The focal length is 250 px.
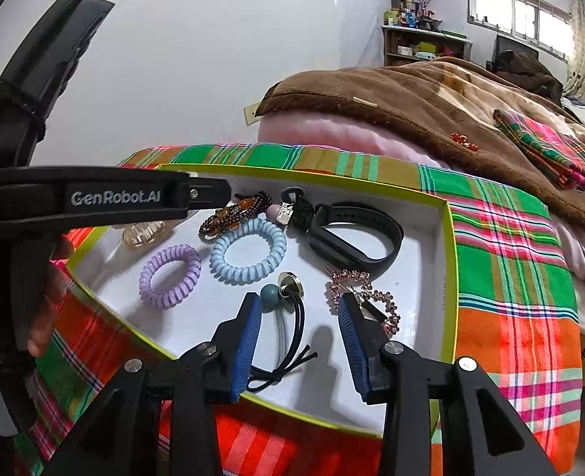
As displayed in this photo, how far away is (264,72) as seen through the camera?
101.4cm

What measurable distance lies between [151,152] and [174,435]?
0.41 metres

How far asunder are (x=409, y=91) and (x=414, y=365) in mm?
503

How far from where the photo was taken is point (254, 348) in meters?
0.10

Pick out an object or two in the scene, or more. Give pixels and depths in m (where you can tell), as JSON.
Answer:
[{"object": "blue coil tie", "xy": [249, 251]}, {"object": "purple coil tie", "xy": [171, 276]}, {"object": "black wristband", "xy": [355, 234], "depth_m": 0.181}, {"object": "dark bead bracelet", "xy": [234, 214]}, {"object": "pink rhinestone clip", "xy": [365, 298], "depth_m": 0.138}, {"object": "plaid cushion", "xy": [513, 290]}]

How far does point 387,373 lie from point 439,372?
0.02 meters

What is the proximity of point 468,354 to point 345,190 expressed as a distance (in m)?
0.14

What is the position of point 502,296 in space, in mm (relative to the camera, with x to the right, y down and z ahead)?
(146, 41, 127)

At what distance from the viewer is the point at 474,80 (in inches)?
23.33

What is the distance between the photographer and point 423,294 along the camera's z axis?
14.1 centimetres

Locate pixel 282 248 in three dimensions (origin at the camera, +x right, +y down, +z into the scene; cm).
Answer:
(-0.7, 0.7, 17.5)

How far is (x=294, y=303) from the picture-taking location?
13.6 centimetres

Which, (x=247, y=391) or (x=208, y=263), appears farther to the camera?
(x=208, y=263)

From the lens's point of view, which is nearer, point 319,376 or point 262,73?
point 319,376

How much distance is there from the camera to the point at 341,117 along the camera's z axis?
0.35 metres

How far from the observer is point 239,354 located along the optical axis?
0.08 metres

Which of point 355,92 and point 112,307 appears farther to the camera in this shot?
point 355,92

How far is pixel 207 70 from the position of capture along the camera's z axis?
81.2 cm
